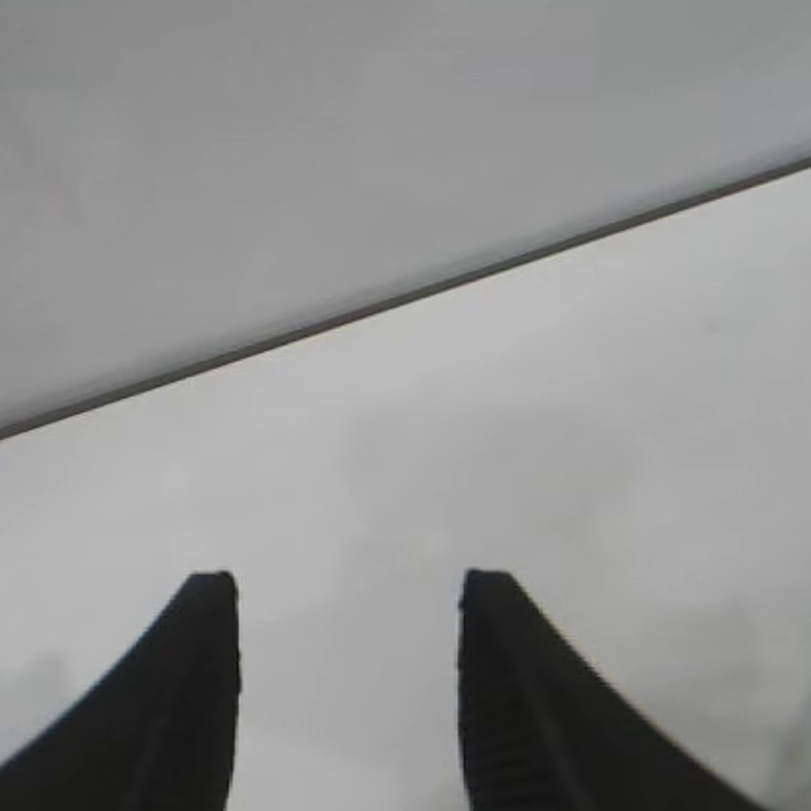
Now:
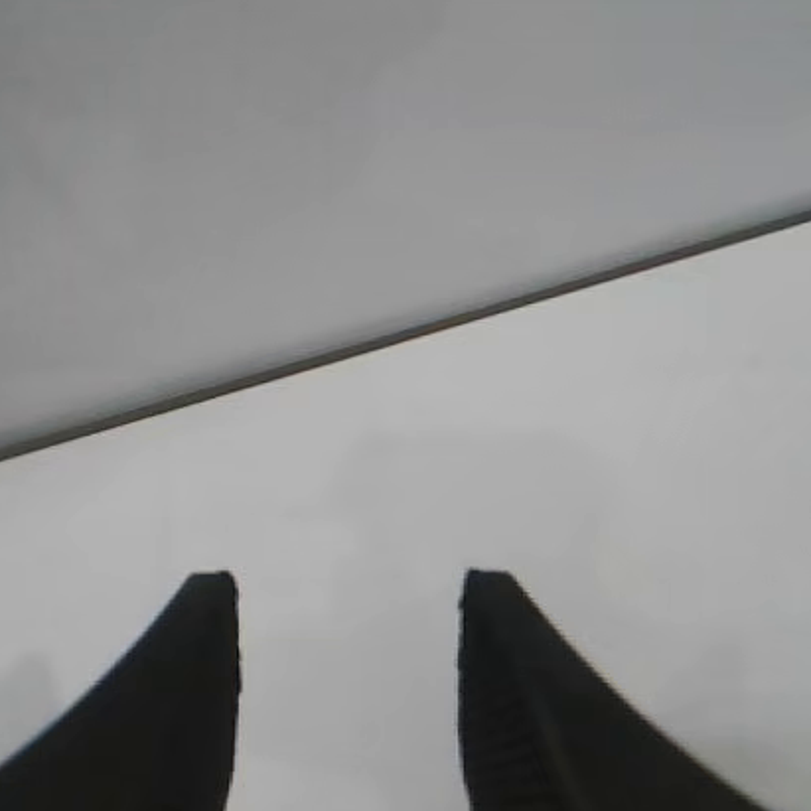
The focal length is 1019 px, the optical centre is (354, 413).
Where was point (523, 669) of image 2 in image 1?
on the gripper
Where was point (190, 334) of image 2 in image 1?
[174, 307]
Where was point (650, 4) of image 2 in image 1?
out of view
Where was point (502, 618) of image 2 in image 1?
on the gripper
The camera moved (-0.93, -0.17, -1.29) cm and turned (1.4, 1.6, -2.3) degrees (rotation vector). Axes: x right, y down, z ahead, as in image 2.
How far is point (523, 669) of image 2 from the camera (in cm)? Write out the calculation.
In image 1: it moves with the camera, so can't triangulate
Estimated depth ~ 9.7 cm
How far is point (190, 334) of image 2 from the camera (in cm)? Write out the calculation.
In image 1: (174, 307)
Lens distortion: small
Without the rotation = (174, 307) rotated by (-1.4, -1.6, 2.3) degrees = (149, 324)
Shift in x = 149 - 190 = -41 px
Pixels from centre = 149 - 354 = -205 px
Depth = (focal length * move right - pixels from centre * move ahead) / shift = (1019 * (-0.93) - (-205) * (-1.29)) / (-41) = (-947.67 - 264.45) / (-41) = -1212.12 / (-41) = 29.6 cm
